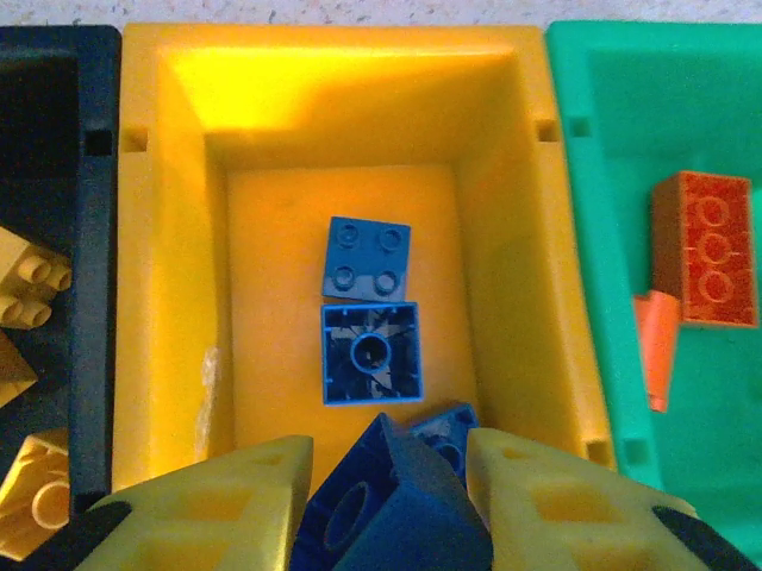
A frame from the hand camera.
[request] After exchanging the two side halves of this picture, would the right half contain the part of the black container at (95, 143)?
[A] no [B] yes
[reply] B
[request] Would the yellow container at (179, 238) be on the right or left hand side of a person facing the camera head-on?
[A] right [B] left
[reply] A
